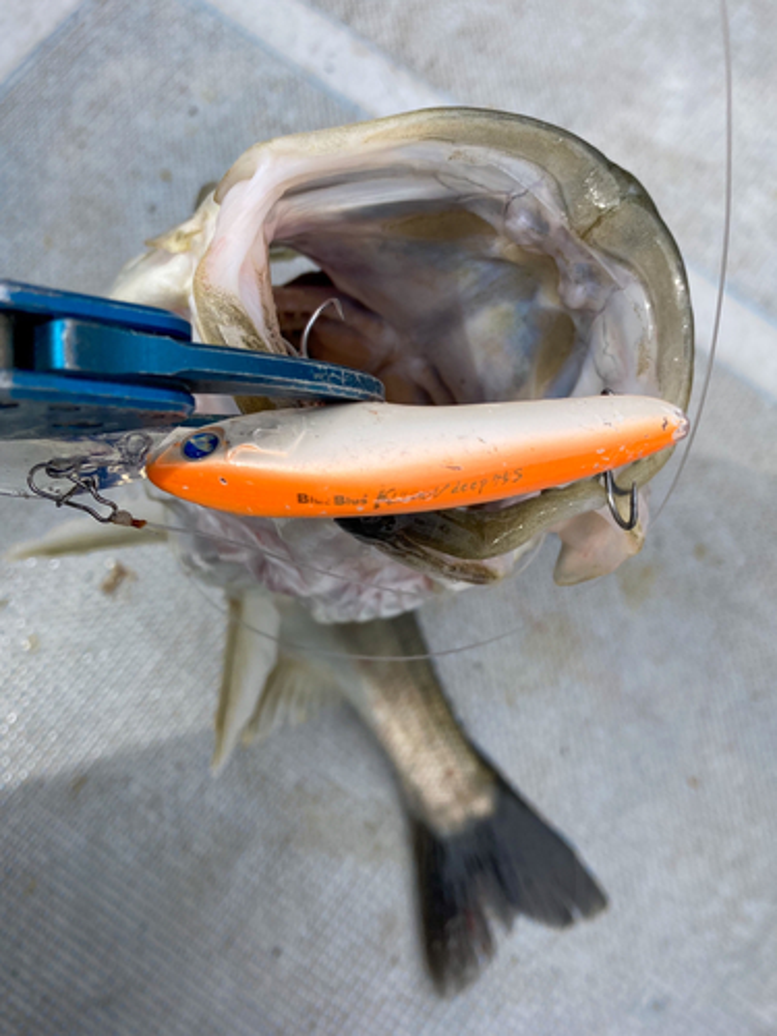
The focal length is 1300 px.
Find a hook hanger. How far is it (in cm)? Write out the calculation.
Position in the image: (79, 487)
Edges: (36, 465), (141, 527)
Size in the image = √((141 − 36)² + (527 − 465)²) = 122 px
Physical size ≈ 2.2 cm
Depth = focal length × physical size ÷ size in the image = 1300 × 2.2 ÷ 122 = 23.4 cm
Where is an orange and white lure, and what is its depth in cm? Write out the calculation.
Position in the image: (409, 454)
Edges: (148, 475), (686, 429)
Size in the image = √((686 − 148)² + (475 − 429)²) = 540 px
Physical size ≈ 9.3 cm
Depth = focal length × physical size ÷ size in the image = 1300 × 9.3 ÷ 540 = 22.4 cm
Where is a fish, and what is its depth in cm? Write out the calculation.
Position in the image: (440, 332)
Edges: (427, 114), (440, 991)
Size in the image = √((440 − 427)² + (991 − 114)²) = 877 px
Physical size ≈ 20.1 cm
Depth = focal length × physical size ÷ size in the image = 1300 × 20.1 ÷ 877 = 29.8 cm
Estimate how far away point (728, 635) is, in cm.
45.7
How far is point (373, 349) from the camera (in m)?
0.32
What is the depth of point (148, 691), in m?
0.40
